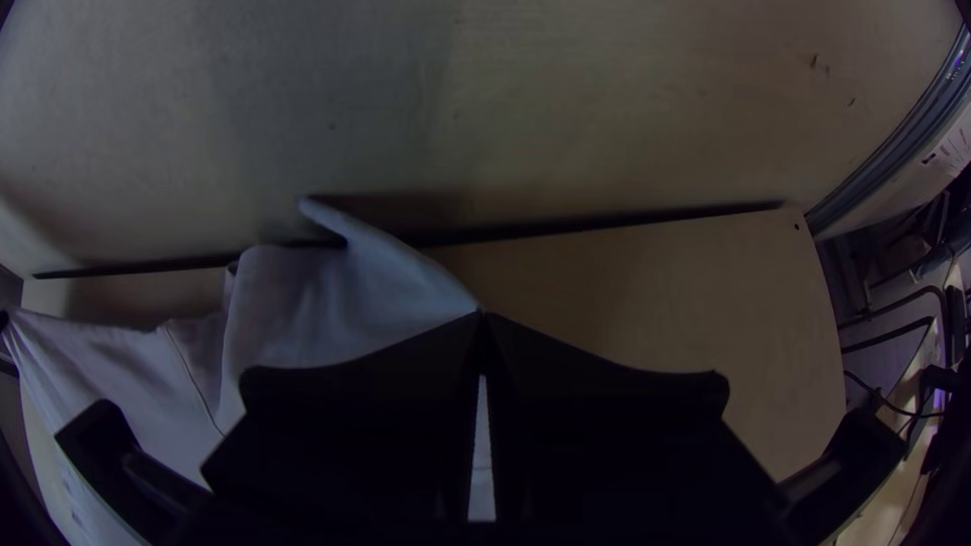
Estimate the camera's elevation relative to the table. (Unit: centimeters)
It's 19.0 centimetres up.

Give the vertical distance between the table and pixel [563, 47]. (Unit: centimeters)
It's 11.9 centimetres up.

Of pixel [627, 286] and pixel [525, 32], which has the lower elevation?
Pixel [627, 286] is lower.

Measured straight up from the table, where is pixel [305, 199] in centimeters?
It's 4.1 centimetres up.

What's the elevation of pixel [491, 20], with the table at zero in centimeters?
Its height is 13.0 centimetres.

